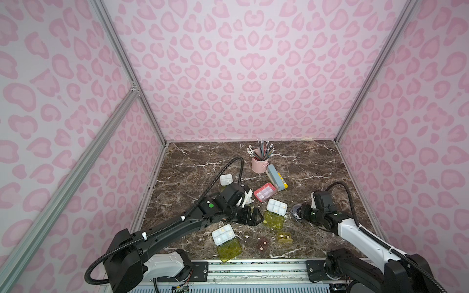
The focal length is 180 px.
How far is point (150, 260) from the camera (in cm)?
51.1
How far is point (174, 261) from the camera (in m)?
0.607
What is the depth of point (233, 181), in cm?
102.4
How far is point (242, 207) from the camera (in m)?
0.688
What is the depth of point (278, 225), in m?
0.874
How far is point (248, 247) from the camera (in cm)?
81.3
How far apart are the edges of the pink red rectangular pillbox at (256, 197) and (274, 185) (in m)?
0.121
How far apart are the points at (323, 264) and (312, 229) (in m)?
0.145
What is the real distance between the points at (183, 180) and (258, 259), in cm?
56.7
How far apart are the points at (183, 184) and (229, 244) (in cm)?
41.9
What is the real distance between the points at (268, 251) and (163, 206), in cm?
56.2
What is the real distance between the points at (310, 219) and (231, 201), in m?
0.391
